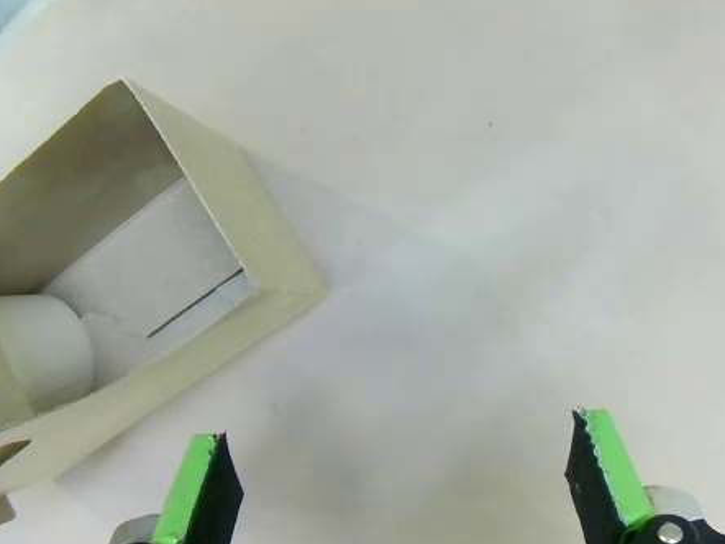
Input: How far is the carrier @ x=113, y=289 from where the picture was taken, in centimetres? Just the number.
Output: 27.0
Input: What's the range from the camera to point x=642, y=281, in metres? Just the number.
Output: 0.225
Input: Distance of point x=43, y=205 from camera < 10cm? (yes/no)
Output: No.
